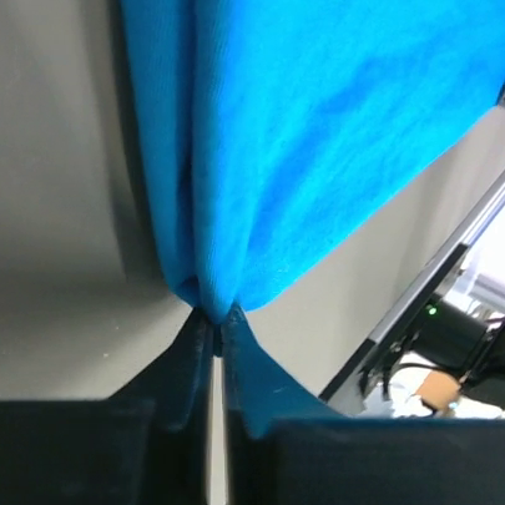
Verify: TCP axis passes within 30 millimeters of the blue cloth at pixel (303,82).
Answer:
Nope
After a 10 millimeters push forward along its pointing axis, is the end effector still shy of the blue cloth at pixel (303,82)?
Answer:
Yep
